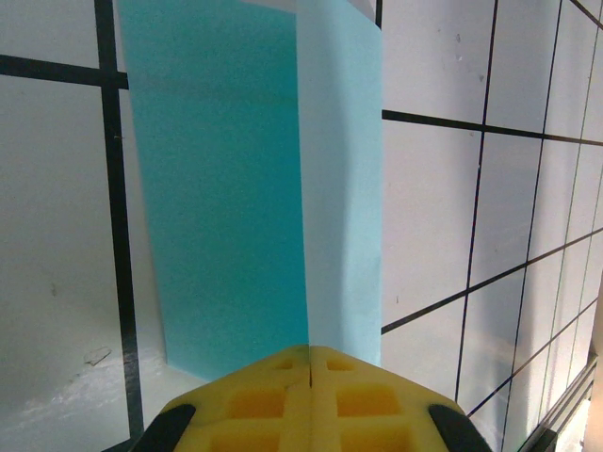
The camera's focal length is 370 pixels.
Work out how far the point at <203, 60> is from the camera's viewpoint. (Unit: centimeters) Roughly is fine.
roughly 10 cm

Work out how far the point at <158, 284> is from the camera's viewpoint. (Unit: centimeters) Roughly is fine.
roughly 10 cm

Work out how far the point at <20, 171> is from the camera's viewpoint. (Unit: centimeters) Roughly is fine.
roughly 8 cm

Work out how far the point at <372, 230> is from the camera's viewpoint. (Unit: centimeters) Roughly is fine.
roughly 16 cm

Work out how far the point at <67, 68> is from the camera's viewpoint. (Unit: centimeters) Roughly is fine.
roughly 8 cm

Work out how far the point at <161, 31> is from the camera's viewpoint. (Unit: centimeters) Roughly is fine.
roughly 9 cm

